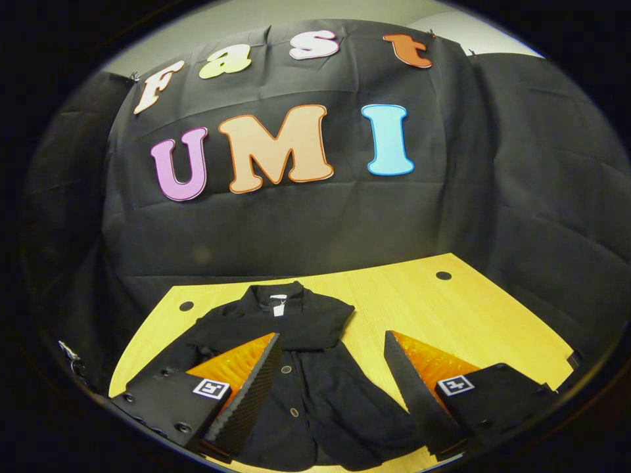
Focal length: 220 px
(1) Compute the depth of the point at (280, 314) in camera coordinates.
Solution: 488 mm
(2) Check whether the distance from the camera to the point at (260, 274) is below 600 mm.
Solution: no
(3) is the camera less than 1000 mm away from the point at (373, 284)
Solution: yes
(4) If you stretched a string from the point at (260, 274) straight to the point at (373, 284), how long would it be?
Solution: 421 mm
